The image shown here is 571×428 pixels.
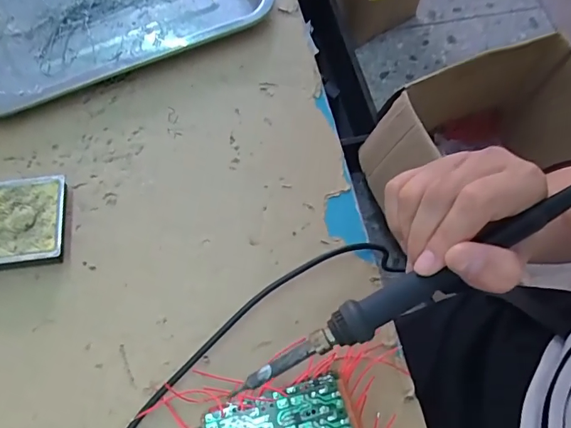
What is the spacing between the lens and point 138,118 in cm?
40.2

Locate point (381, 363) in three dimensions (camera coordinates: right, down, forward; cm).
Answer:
(6.6, 10.4, 30.9)

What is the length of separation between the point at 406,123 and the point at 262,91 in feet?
1.900

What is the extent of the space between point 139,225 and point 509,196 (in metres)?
0.266

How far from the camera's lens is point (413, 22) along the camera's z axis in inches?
57.93

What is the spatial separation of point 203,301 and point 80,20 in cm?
30.9

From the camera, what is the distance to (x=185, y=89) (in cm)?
41.0

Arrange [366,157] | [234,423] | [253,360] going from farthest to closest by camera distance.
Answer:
[366,157], [253,360], [234,423]

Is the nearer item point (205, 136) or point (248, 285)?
point (248, 285)

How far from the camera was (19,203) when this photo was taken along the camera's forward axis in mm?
348

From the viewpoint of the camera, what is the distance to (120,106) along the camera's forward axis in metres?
0.407

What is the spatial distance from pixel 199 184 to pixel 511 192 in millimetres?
239

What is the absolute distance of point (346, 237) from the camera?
0.358 meters

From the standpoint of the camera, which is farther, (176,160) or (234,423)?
(176,160)

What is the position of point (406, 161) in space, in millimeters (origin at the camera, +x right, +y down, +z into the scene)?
(258, -110, 974)

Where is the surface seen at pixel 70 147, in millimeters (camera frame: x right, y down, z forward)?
(-188, -58, 387)

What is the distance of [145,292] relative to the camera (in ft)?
1.106

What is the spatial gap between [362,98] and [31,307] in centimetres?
99.6

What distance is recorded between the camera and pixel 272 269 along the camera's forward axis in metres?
0.347

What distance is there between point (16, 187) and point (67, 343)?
0.439 ft

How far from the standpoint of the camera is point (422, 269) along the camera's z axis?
0.751 ft

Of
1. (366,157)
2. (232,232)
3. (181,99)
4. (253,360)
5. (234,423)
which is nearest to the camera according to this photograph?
(234,423)

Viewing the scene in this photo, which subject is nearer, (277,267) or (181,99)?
(277,267)
